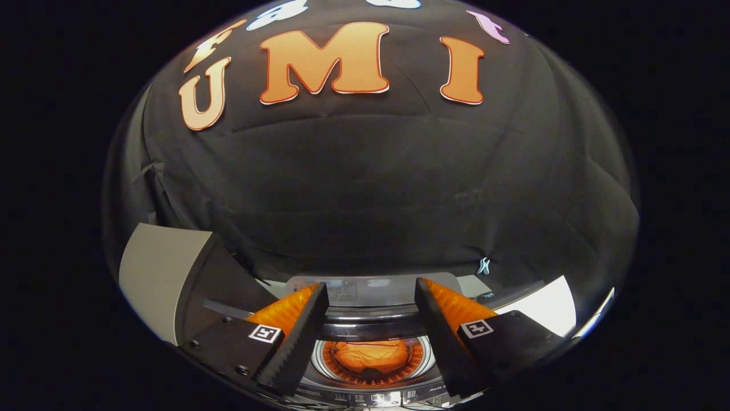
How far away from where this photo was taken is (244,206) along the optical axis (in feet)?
2.031

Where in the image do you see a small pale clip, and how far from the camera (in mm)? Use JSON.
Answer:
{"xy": [484, 265], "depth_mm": 1006}

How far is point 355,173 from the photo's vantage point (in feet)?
1.894

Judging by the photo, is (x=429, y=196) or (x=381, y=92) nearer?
(x=381, y=92)

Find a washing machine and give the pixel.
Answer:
(374, 329)

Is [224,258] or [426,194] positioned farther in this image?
[426,194]

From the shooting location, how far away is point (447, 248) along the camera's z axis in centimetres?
88.6

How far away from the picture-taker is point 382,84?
0.393 m

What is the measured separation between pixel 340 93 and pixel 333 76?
69 millimetres

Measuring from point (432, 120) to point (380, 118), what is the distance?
160 mm

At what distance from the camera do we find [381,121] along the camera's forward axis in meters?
0.473

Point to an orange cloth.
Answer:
(371, 353)

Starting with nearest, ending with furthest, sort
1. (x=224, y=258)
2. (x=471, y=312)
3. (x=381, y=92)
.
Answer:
(x=471, y=312)
(x=224, y=258)
(x=381, y=92)

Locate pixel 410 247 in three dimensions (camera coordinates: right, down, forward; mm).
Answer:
(192, 214, 837)

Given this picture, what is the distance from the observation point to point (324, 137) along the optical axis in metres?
0.487

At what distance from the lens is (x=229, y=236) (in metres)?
0.724

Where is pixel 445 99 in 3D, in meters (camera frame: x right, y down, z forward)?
(0.231, -0.381, 0.431)

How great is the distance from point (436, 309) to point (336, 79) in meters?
0.563

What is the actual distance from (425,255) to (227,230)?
3.359 ft

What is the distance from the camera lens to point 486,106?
1.434 feet
